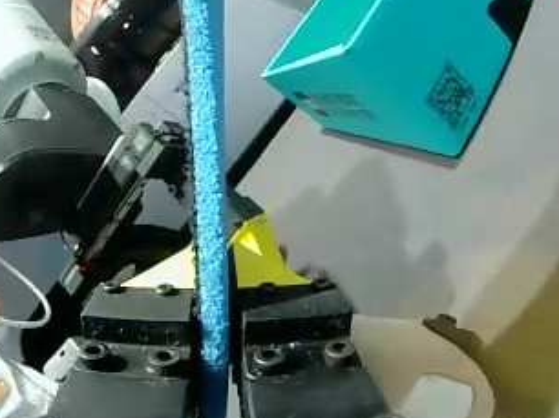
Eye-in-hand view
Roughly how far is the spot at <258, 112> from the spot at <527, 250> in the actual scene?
Approximately 249.5 centimeters.
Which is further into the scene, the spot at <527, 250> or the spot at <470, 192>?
The spot at <470, 192>.
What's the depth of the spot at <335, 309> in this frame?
Approximately 8.4 centimeters.
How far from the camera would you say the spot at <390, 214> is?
Approximately 35.9 centimeters.
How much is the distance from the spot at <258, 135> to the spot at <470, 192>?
Approximately 242.7 centimeters.
